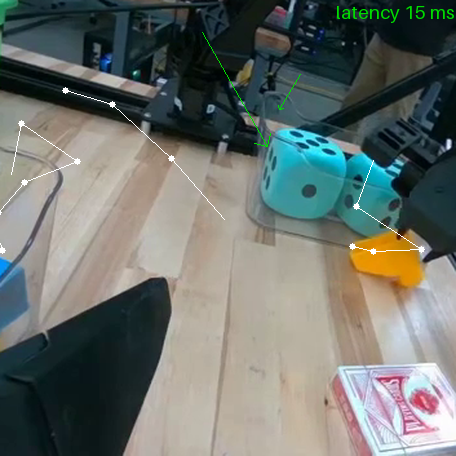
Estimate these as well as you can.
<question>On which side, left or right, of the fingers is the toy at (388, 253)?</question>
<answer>Right.</answer>
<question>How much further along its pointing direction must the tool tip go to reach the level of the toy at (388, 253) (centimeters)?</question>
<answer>30.2 cm.</answer>
